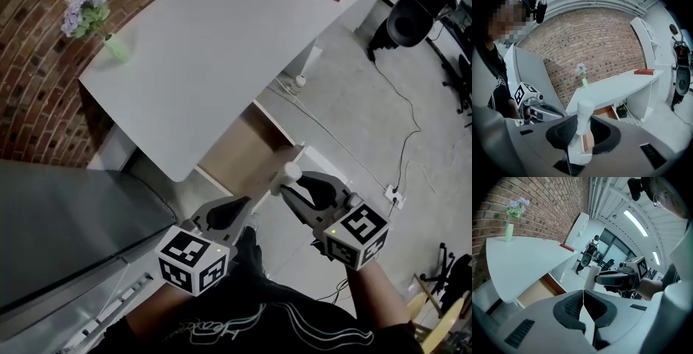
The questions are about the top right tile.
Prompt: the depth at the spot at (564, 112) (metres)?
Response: 0.951

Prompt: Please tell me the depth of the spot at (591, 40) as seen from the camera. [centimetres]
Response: 72.8

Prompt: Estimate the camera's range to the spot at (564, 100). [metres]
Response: 1.013

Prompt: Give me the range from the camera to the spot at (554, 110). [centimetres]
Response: 17.3

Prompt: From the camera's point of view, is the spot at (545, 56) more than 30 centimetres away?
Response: yes

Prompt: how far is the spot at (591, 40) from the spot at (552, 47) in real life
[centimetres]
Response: 73.9

